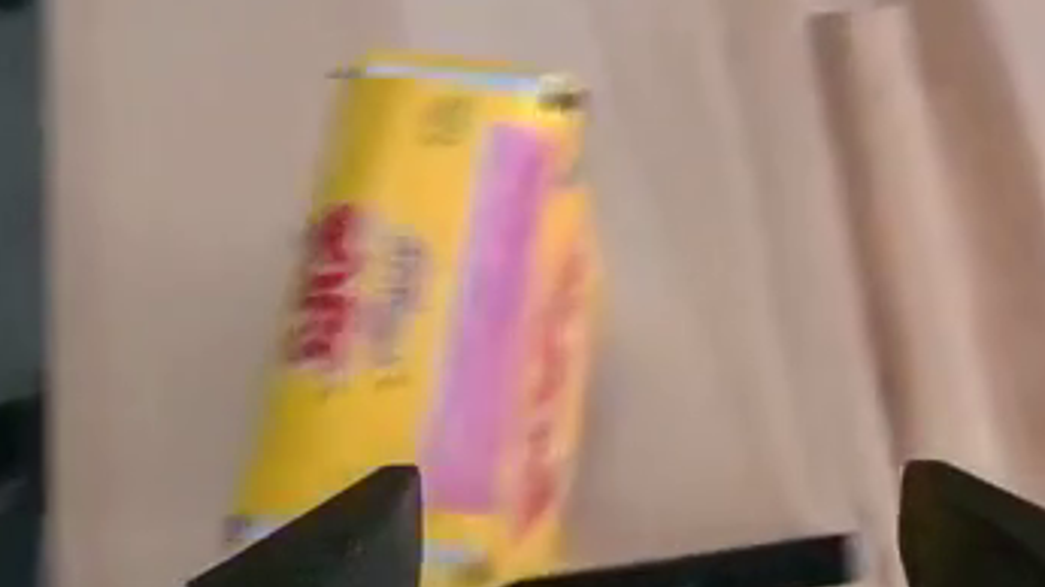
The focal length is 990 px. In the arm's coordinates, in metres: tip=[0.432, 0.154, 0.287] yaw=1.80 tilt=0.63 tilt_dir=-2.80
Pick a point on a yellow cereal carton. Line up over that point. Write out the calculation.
Yellow cereal carton: at (425, 316)
Spot straight below the gripper: (669, 552)
Gap right in the image ≈ -0.033 m
Gap up in the image ≈ 0.027 m
Image right, in the arm's axes = (cos(yaw), sin(yaw)) = (cos(1.80), sin(1.80)) = (-0.227, 0.974)
Image up, in the arm's axes = (-sin(yaw), cos(yaw)) = (-0.974, -0.227)
Move = gap right × image right + gap up × image up = -0.033 × (-0.227, 0.974) + 0.027 × (-0.974, -0.227) = (-0.019, -0.038) m
New position = tip + move = (0.432, 0.154) + (-0.019, -0.038) = (0.413, 0.116) m
Distance to move = √((-0.019)² + (-0.038)²) = 0.042 m
Lined up before the move (within 0.02 m)? 0.042 ≥ 0.02, so no
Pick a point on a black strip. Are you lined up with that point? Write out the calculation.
Black strip: at (637, 582)
Spot straight below the gripper: (669, 552)
Gap right in the image ≈ -0.007 m
Gap up in the image ≈ -0.007 m
Image right, in the arm's axes = (cos(yaw), sin(yaw)) = (cos(1.80), sin(1.80)) = (-0.227, 0.974)
Image up, in the arm's axes = (-sin(yaw), cos(yaw)) = (-0.974, -0.227)
Move = gap right × image right + gap up × image up = -0.007 × (-0.227, 0.974) + (-0.007) × (-0.974, -0.227) = (0.008, -0.005) m
New position = tip + move = (0.432, 0.154) + (0.008, -0.005) = (0.440, 0.149) m
Distance to move = √(0.008² + (-0.005)²) = 0.009 m
Lined up (within 0.02 m)? 0.009 < 0.02, so yes
